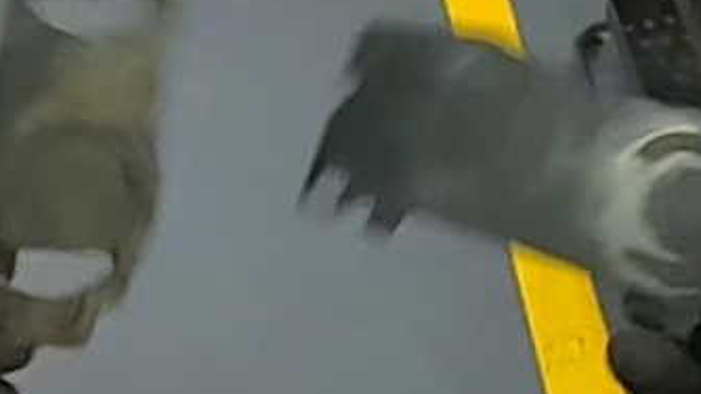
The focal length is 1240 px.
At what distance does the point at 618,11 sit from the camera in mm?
1941

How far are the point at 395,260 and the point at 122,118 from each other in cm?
140.1

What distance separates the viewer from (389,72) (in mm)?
336

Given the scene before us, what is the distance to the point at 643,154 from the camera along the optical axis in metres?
0.34

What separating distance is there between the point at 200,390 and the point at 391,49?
141.6 centimetres

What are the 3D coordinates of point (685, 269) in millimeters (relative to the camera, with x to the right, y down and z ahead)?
(91, 20, 335)

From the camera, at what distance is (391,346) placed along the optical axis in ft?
5.50

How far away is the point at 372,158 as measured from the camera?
339 millimetres

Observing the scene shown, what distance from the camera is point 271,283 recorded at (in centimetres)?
171.2

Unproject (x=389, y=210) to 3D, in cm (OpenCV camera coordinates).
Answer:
(1.1, 0.4, 33.7)

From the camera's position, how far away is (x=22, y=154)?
31.4 centimetres

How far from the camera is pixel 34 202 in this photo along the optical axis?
0.31m

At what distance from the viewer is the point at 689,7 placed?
66.02 inches

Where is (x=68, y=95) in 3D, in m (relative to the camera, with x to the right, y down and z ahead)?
(-0.070, -0.026, 0.314)

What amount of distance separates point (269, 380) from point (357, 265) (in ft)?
0.63
